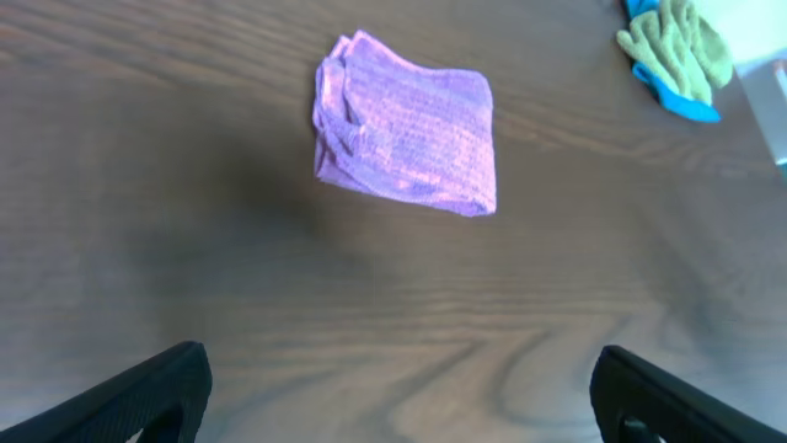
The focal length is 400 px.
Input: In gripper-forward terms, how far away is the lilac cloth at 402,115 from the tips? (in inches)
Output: 8.2
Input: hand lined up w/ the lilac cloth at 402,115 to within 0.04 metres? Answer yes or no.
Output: Yes.
